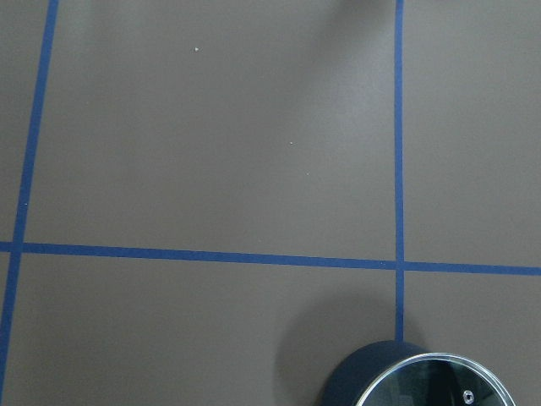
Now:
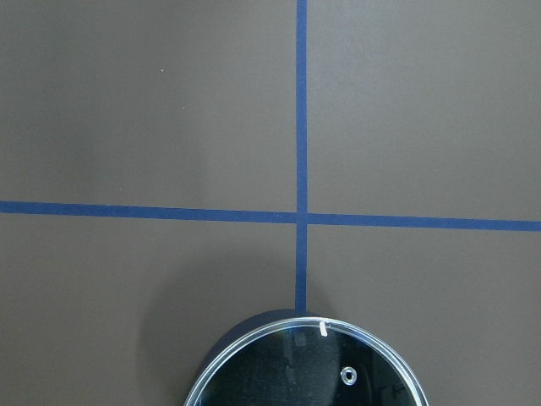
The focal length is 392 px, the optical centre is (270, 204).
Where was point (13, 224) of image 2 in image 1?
[176, 269]
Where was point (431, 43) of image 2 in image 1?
[497, 122]
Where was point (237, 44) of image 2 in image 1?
[347, 121]
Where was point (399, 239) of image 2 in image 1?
[474, 283]
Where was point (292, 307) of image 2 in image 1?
[393, 338]
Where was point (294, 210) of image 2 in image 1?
[394, 259]
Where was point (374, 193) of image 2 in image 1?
[454, 245]
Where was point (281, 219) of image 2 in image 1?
[383, 266]
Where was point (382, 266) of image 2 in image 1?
[461, 305]
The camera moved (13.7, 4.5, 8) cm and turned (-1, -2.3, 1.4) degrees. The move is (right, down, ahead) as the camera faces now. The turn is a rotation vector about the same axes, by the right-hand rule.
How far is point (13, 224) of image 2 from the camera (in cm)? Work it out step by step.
In image 1: (176, 269)
Lens distortion: small
With the camera's turn undone = (176, 269) rotated by (1, 2.3, -1.4) degrees = (194, 264)
Shift in x = 194 − 13 = 181 px
Pixels from centre = 194 − 270 = -76 px
Depth = (focal length × move right − pixels from centre × move ahead) ÷ shift = (392 × 13.7 − (-76) × 8) ÷ 181 = (5370.4 − (-608)) ÷ 181 = 5978.4 ÷ 181 = 33.0 cm
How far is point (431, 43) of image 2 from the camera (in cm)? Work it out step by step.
In image 1: (497, 122)
Lens distortion: small
With the camera's turn undone = (497, 122) rotated by (1, 2.3, -1.4) degrees = (517, 107)
Shift in x = 517 − 431 = 86 px
Pixels from centre = 517 − 270 = 247 px
Depth = (focal length × move right − pixels from centre × move ahead) ÷ shift = (392 × 13.7 − 247 × 8) ÷ 86 = (5370.4 − 1976) ÷ 86 = 3394.4 ÷ 86 = 39.5 cm
